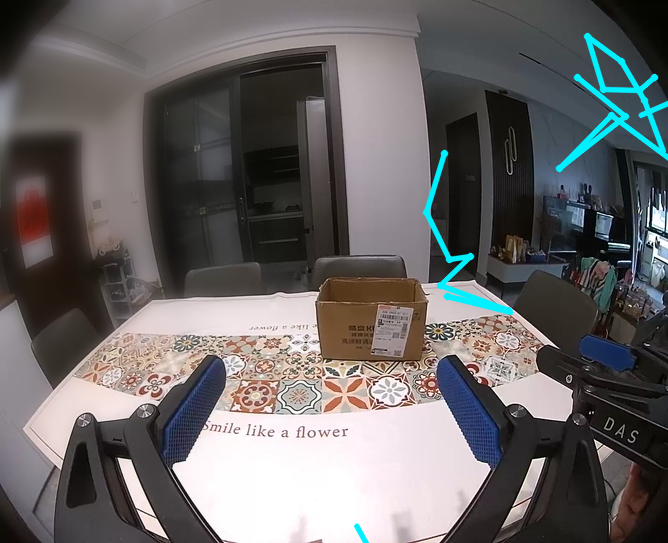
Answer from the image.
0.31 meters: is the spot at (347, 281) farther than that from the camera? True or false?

true

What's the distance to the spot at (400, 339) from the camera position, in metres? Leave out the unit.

0.52

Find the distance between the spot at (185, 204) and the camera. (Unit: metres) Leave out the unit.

1.69

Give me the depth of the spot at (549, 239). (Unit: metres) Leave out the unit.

2.09

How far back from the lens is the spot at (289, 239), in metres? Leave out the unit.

3.54

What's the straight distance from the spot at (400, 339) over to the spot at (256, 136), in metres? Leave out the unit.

3.69

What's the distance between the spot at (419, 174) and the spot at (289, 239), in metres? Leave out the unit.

2.34

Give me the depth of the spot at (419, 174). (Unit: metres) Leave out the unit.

1.52

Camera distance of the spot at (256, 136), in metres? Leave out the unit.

3.17

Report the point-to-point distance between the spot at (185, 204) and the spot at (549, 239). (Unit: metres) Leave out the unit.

3.61

